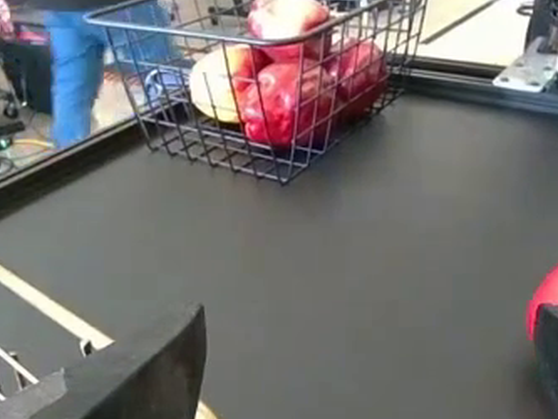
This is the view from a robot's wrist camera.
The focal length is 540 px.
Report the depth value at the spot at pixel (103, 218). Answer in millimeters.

434 mm.

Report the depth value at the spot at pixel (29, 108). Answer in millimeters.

3160 mm.

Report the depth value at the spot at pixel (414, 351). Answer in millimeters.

281 mm.

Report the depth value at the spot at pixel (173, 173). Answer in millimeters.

487 mm.

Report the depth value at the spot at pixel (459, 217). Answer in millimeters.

386 mm.

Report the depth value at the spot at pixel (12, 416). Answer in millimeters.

64 mm.

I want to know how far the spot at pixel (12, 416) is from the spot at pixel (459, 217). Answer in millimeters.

362 mm.

